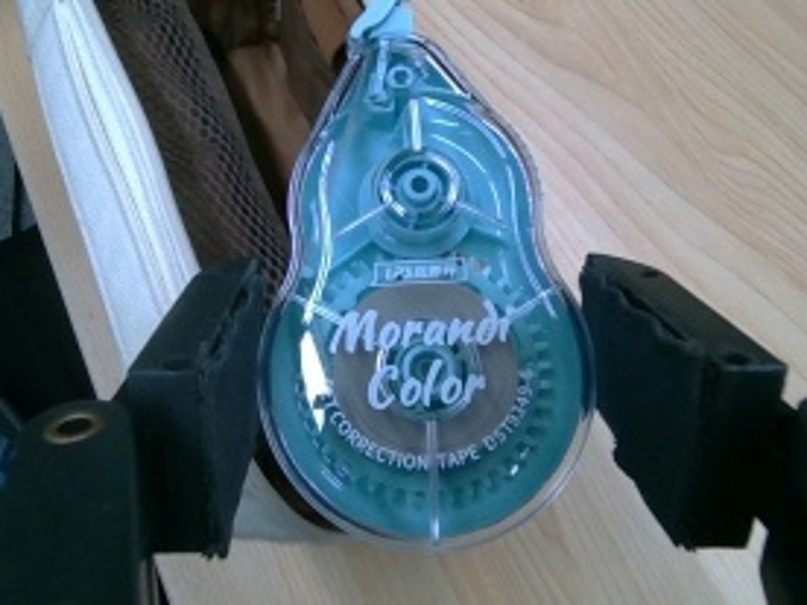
The physical width of the teal correction tape dispenser comes out to 38 mm.
The span of the teal correction tape dispenser along its longest direction is 62 mm.
